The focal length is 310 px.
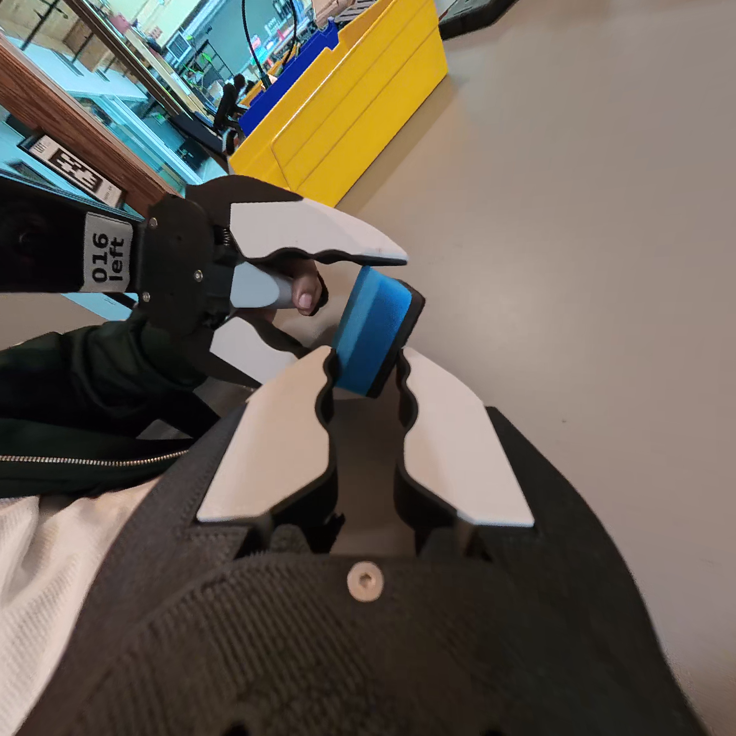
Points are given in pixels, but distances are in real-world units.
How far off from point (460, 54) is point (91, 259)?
0.55 meters

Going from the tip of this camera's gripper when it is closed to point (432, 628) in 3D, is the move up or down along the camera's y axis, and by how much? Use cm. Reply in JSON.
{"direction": "down", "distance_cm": 4.5}

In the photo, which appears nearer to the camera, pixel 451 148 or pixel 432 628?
pixel 432 628

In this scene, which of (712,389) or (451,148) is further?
(451,148)

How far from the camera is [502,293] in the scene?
19.3cm

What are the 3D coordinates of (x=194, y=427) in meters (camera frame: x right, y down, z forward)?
(-0.253, 0.086, 0.450)

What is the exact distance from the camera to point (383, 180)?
0.38 m

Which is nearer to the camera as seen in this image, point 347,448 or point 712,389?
point 712,389

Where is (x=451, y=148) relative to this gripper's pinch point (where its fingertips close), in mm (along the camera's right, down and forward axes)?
(87, -219, 174)

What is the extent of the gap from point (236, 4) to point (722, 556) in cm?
722.0

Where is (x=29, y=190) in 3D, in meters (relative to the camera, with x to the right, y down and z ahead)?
(-0.127, -0.067, 0.116)

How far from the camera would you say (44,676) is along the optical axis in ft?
0.53

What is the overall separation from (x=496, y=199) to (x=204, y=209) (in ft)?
0.68

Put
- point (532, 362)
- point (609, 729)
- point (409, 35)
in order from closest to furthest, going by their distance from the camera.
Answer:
point (609, 729) → point (532, 362) → point (409, 35)

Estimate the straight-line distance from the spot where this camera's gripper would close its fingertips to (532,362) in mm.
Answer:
87

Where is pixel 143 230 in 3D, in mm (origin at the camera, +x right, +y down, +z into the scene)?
(-125, -77, 172)

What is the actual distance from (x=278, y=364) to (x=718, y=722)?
18.6 centimetres

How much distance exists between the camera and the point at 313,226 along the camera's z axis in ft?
0.47

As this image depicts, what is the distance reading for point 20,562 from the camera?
0.19 metres

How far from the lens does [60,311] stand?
122.95 inches

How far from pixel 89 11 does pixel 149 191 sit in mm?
4632

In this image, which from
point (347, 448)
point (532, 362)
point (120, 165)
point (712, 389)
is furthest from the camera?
point (120, 165)

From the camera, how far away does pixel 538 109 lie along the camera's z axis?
269 millimetres

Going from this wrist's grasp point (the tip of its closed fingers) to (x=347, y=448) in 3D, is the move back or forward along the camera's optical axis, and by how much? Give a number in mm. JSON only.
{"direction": "forward", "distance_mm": 55}

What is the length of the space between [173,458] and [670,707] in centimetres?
34.8

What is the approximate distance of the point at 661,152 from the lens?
17.9 cm

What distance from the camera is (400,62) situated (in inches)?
14.90
